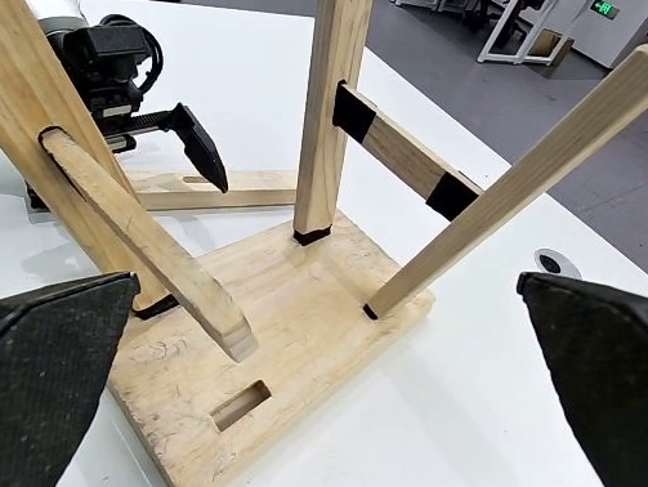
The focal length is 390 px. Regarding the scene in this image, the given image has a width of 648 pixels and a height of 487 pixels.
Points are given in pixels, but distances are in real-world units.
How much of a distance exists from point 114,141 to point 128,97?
42 millimetres

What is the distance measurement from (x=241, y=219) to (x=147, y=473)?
0.721 ft

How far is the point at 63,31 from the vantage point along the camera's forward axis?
0.279 meters

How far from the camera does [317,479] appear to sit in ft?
0.757

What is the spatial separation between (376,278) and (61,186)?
0.731 feet

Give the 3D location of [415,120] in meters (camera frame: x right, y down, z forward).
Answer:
(0.144, -0.193, 0.624)

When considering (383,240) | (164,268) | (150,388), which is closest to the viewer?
(164,268)

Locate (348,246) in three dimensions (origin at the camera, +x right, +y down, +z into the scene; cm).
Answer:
(2.1, 0.3, 34.2)

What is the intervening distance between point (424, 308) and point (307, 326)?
0.109m

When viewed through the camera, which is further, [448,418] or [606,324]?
[448,418]

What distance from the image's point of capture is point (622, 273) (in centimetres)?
47.3

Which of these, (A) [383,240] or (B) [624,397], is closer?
(B) [624,397]

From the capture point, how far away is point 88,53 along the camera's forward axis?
257 millimetres

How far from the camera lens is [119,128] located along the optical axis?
0.309 metres

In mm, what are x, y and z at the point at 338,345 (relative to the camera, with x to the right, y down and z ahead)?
(10, 72, 270)

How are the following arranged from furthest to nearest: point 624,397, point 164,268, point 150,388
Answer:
point 150,388
point 164,268
point 624,397

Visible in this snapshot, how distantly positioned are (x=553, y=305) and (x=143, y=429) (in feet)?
0.697

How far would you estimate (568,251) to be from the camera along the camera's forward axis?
47.5 cm

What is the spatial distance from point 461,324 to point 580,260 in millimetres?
224

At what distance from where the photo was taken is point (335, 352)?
0.267m

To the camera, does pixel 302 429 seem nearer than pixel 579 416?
No

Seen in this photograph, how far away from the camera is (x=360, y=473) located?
0.240 metres

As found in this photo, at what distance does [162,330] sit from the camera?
24.5 centimetres
